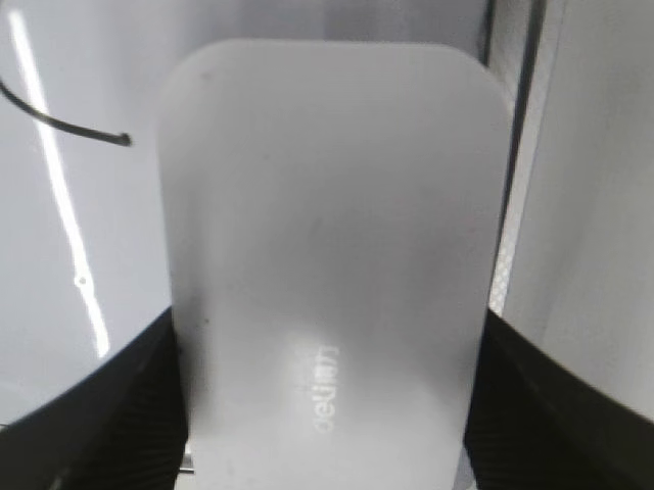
Operator: What depth does the camera see the eraser at [327, 235] at? Use a full sentence.
Robot: The eraser at [327, 235] lies at roughly 0.092 metres from the camera.
Operator: Depth check: is the spot at [81, 468] in front of the spot at [420, 159] from the camera's point of view? Answer yes or no.
Robot: Yes
Operator: Which is further into the scene, the spot at [566, 391] or the spot at [429, 422]? Use a full sentence.
Robot: Measured from the camera, the farther of the spot at [566, 391] and the spot at [429, 422] is the spot at [429, 422].
